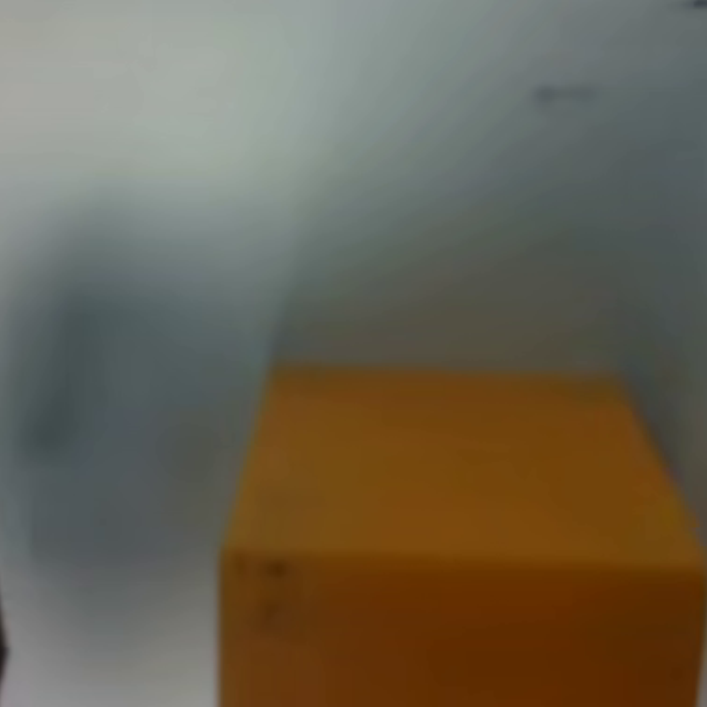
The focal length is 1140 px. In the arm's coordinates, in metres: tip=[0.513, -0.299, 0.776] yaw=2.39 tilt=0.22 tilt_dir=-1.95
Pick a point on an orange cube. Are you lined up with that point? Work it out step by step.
Orange cube: at (464, 541)
Where the gripper would land: (360, 543)
Error right in the picture ≈ 0.010 m
Error up in the picture ≈ 0.010 m
Picture right, in the arm's axes = (cos(yaw), sin(yaw)) = (cos(2.39), sin(2.39)) = (-0.731, 0.683)
Picture up, in the arm's axes = (-sin(yaw), cos(yaw)) = (-0.683, -0.731)
Move = error right × picture right + error up × picture up = 0.010 × (-0.731, 0.683) + 0.010 × (-0.683, -0.731) = (-0.014, 0.000) m
Target = tip + move = (0.513, -0.299) + (-0.014, 0.000) = (0.499, -0.299) m
Length of the move = √((-0.014)² + 0.000²) = 0.014 m
Lined up (within 0.02 m)? 0.014 < 0.02, so yes
